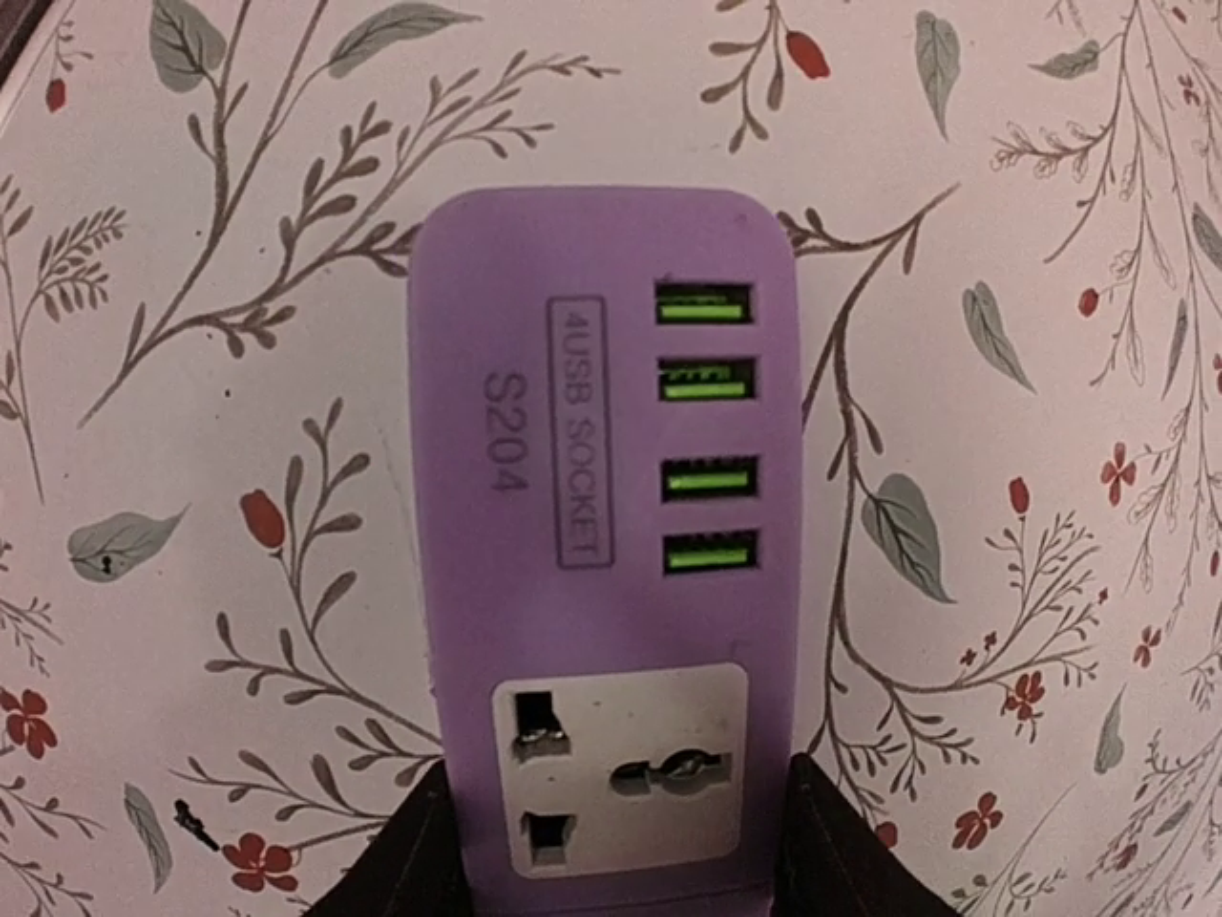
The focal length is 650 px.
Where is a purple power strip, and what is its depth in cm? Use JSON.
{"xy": [602, 480], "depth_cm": 7.4}
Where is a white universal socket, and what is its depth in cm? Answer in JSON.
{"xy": [621, 770], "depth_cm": 7.7}
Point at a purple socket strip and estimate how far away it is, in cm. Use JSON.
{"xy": [602, 554], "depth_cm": 7.4}
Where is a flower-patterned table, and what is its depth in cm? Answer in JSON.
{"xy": [1032, 287], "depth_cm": 11.7}
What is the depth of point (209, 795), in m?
0.103
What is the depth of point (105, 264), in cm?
9.3
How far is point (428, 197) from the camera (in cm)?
10.1
